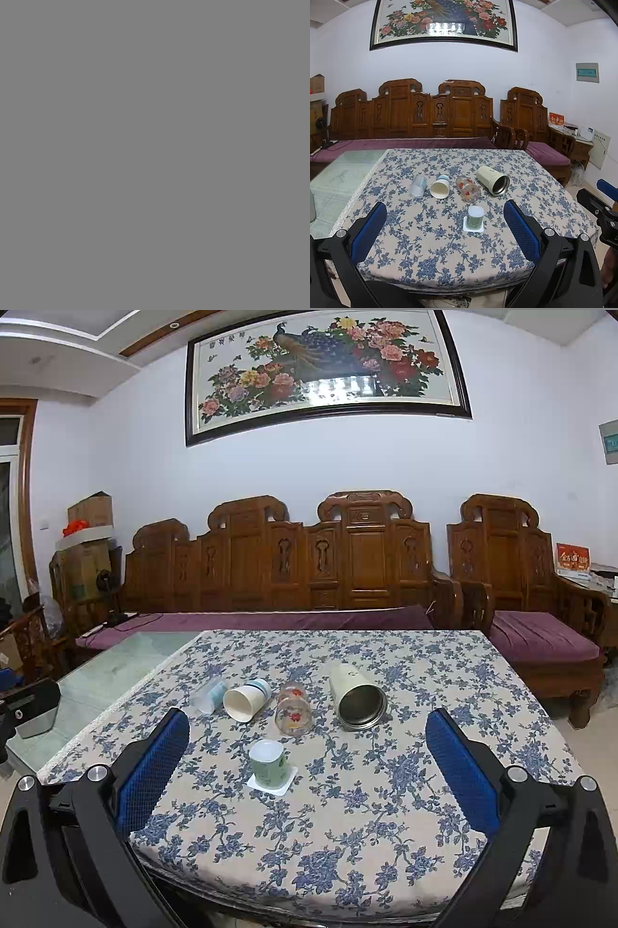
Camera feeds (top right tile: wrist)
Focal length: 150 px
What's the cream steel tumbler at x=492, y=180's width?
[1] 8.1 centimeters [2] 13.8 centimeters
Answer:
1
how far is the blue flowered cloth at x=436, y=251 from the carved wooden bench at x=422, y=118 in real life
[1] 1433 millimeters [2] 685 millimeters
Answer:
1
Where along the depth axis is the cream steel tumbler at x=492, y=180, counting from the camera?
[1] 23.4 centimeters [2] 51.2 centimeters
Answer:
2
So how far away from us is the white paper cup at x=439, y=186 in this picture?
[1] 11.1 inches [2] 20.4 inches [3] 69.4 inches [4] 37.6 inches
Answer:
2
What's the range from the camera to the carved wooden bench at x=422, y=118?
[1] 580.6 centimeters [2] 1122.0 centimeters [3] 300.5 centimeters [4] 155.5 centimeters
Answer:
4
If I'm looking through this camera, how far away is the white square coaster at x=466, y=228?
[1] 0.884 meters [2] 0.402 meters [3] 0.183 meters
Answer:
2
